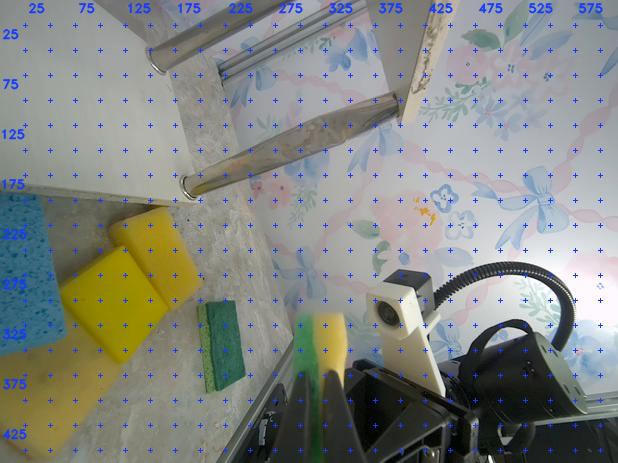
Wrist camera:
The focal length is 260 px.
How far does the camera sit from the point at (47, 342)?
0.187 meters
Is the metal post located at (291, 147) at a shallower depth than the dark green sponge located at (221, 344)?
yes
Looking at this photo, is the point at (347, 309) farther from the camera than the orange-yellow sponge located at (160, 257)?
yes
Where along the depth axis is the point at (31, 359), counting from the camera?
0.191 meters
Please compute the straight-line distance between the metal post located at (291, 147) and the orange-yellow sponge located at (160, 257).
0.199 meters
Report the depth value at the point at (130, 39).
0.315 meters
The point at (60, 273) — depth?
0.240 meters
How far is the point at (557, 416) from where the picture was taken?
0.174 meters
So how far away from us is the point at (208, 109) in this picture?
0.582 meters
